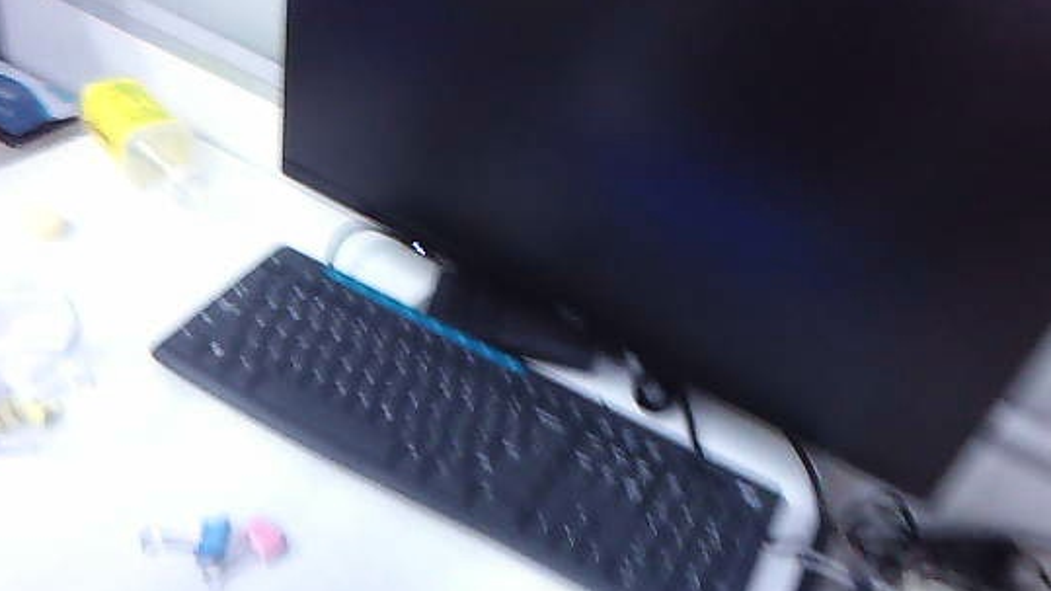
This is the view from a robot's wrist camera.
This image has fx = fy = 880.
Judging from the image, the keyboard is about 430 mm long.
